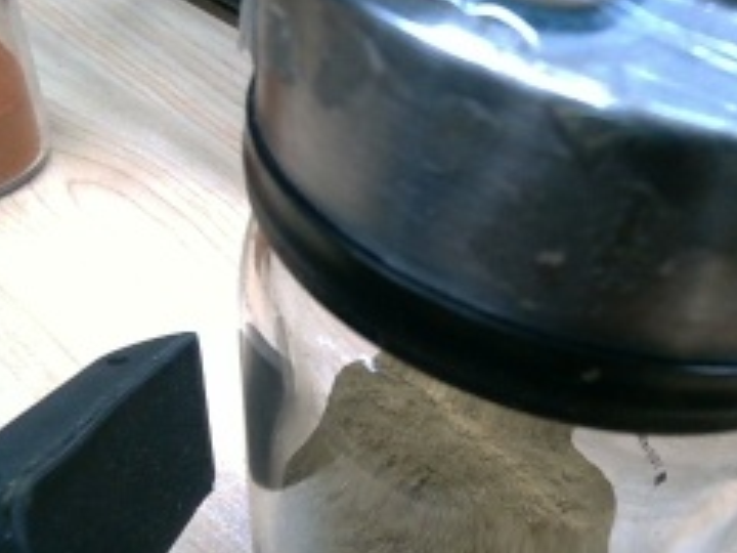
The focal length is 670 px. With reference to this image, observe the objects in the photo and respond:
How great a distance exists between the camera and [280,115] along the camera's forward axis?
0.174 ft

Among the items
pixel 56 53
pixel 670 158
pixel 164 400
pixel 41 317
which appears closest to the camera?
pixel 670 158

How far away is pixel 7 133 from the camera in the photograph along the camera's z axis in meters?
0.222

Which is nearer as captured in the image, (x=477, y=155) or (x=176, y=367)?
(x=477, y=155)

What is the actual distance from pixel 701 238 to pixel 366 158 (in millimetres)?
22

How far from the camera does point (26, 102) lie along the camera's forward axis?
22.7cm

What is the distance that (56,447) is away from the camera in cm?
6.4

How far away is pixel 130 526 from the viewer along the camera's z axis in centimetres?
7.4

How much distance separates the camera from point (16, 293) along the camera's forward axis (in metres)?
0.199

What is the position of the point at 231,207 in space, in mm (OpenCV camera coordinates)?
(-45, -23, 236)

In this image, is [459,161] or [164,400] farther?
[164,400]

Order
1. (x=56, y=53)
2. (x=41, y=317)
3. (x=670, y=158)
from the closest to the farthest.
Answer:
(x=670, y=158)
(x=41, y=317)
(x=56, y=53)

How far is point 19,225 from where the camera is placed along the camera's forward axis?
220 millimetres

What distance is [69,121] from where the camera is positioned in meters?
0.265

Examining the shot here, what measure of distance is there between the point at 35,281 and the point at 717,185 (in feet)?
0.663

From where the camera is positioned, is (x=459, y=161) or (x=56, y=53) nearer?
(x=459, y=161)

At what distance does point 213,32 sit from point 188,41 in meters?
0.016

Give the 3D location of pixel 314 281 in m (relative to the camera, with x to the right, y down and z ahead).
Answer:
(-0.004, 0.000, 0.055)

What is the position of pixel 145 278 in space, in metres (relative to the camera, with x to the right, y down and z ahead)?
(-0.064, 0.001, 0.207)

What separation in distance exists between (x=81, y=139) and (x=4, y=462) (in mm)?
216

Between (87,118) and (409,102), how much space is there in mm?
254

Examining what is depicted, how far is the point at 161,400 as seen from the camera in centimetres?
8.0

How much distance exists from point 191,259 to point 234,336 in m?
0.035
